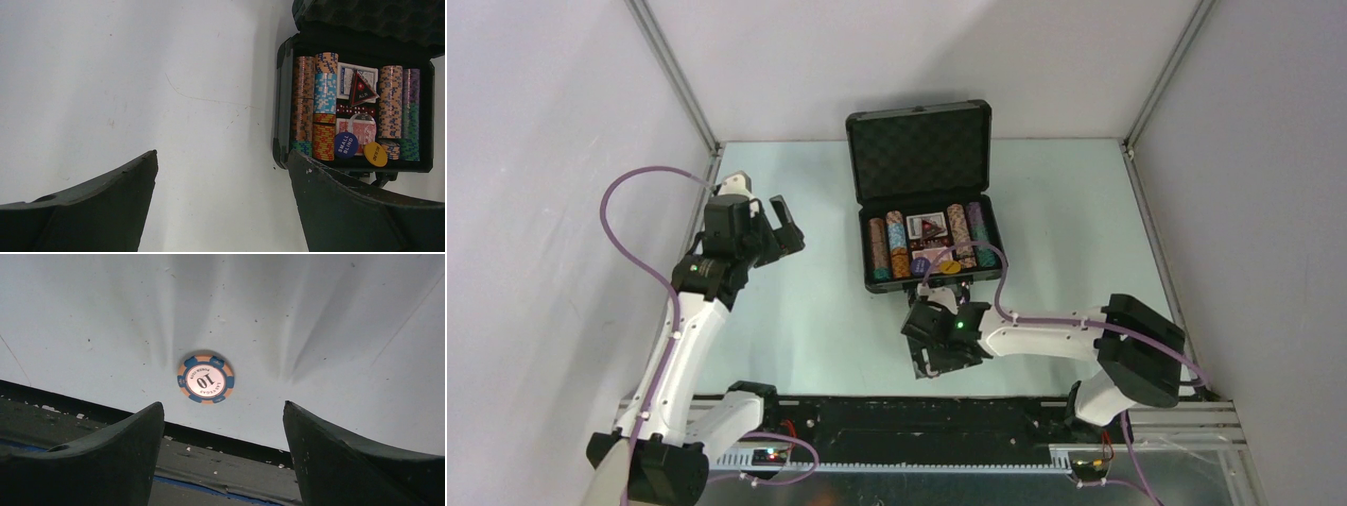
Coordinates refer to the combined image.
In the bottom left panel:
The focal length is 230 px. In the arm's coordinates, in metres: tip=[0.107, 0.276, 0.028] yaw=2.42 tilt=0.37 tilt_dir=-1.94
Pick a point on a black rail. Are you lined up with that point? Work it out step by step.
Black rail: pixel (210, 464)
Going straight down, the gripper lands at: (226, 393)
Gap right in the image ≈ -0.015 m
Gap up in the image ≈ -0.083 m
Image right, in the arm's axes = (cos(yaw), sin(yaw)) = (cos(2.42), sin(2.42)) = (-0.751, 0.661)
Image up, in the arm's axes = (-sin(yaw), cos(yaw)) = (-0.661, -0.751)
Move = gap right * image right + gap up * image up = -0.015 * (-0.751, 0.661) + (-0.083) * (-0.661, -0.751) = (0.066, 0.052) m
New position = tip + move = (0.107, 0.276) + (0.066, 0.052) = (0.173, 0.328) m
Distance to move = sqrt(0.066^2 + 0.052^2) = 0.084 m
Lined up (within 0.02 m)? 0.084 >= 0.02, so no
